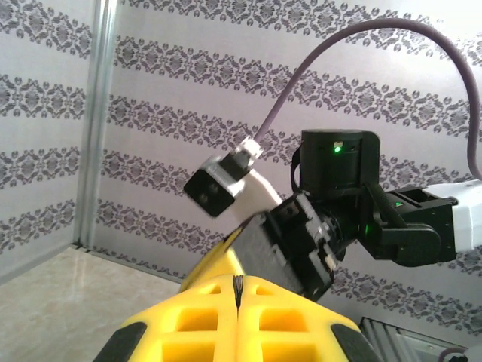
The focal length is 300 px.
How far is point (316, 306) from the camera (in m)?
0.07
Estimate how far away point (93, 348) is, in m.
0.45
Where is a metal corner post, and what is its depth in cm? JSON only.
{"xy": [101, 69], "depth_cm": 68.0}
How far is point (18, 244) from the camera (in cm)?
60.7
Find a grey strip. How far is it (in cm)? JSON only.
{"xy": [309, 18], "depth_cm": 59.5}
